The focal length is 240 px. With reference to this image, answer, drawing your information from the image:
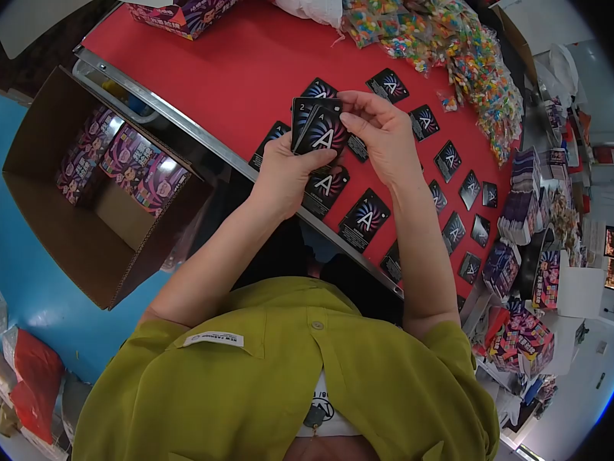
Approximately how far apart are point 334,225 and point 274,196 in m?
0.14

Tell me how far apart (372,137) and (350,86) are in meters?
0.19

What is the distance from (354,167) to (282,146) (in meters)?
0.15

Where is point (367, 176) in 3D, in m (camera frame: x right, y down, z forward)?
(0.099, -0.088, 0.370)

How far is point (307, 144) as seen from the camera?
0.26 metres

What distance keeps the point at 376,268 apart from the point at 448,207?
0.21 m

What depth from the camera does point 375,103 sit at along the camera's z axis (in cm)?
23.1

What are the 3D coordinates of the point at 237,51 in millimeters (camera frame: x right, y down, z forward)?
(-111, -304, 302)

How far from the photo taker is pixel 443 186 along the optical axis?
42.1 centimetres

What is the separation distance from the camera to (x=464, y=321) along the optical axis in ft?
1.57

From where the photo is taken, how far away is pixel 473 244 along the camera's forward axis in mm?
462

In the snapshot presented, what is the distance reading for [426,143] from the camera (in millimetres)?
399

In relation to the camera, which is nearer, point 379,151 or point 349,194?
point 379,151

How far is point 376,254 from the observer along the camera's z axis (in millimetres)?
388

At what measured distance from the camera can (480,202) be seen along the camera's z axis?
0.46 m

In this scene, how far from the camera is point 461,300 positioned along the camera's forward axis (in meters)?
0.47

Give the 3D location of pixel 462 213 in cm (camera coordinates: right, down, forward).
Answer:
(34.9, -3.8, 44.5)

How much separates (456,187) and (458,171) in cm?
3.5

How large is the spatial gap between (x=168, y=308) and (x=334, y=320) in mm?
200
